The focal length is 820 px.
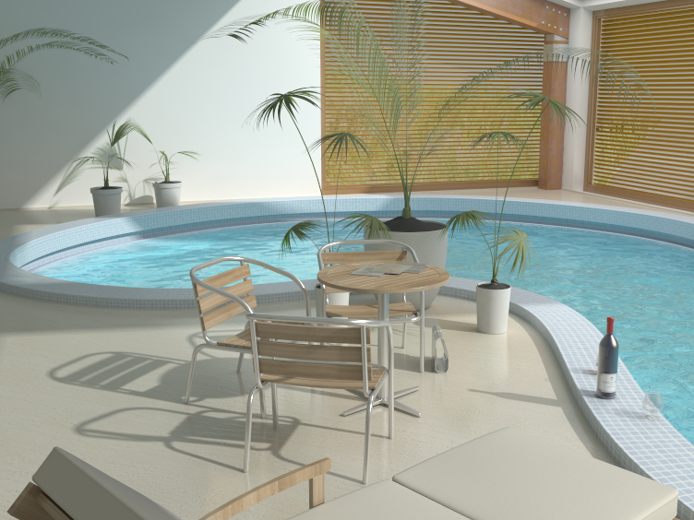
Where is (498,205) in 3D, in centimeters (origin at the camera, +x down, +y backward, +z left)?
(-83, -1226, -229)

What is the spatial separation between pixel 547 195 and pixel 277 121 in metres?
4.60

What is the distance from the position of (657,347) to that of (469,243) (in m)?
4.46

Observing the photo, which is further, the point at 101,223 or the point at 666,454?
the point at 101,223

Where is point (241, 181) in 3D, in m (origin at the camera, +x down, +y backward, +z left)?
(-1.21, -12.68, 1.62)

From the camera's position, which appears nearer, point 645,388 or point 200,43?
point 645,388

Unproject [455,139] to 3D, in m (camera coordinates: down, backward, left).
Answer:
(-2.94, -19.86, -2.65)

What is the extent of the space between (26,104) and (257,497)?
10.4 m

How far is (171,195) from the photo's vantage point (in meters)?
11.8

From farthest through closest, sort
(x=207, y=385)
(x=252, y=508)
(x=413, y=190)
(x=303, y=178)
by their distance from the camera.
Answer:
(x=413, y=190)
(x=303, y=178)
(x=207, y=385)
(x=252, y=508)

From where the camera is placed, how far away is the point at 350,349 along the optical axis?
3.54 m

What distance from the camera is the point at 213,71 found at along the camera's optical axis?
40.1 ft

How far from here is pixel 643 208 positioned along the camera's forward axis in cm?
1184

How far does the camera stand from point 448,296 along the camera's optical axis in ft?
22.2

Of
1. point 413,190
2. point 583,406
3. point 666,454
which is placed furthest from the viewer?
point 413,190

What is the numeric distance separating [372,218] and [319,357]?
7.01 feet

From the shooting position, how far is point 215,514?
7.44ft

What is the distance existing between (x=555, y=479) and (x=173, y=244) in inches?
332

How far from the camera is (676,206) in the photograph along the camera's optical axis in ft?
38.6

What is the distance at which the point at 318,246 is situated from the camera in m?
10.3

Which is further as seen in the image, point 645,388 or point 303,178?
point 303,178

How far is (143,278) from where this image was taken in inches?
339

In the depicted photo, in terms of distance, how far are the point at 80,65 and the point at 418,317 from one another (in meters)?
8.53
